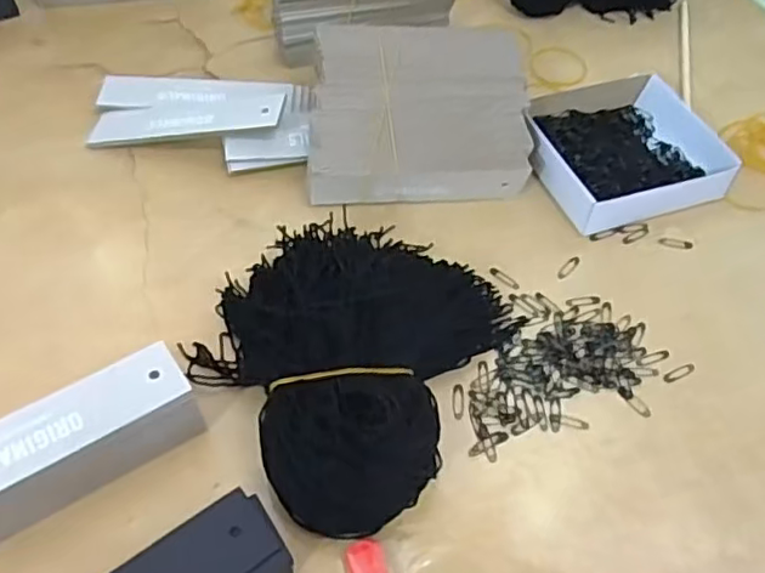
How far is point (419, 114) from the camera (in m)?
0.425
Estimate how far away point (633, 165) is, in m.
0.445
